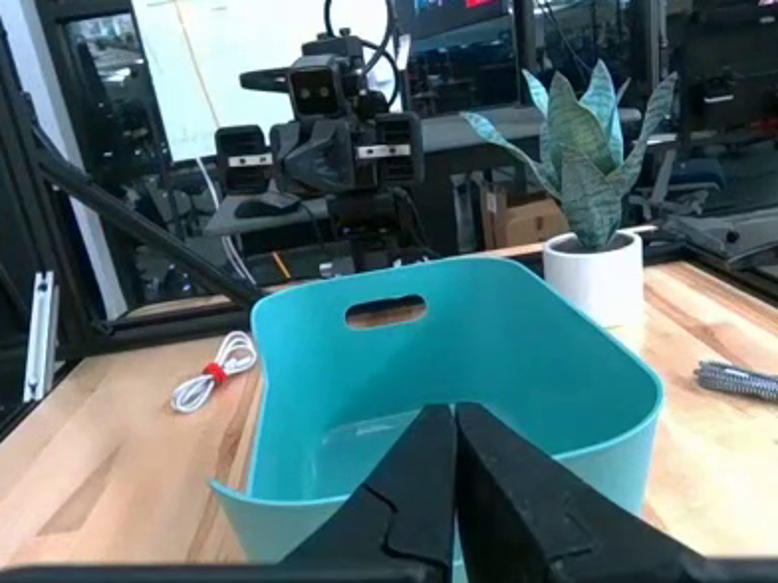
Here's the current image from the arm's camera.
the teal plastic bin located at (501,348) side relative to gripper (left/right): right
depth to the teal plastic bin (millimetres): 440
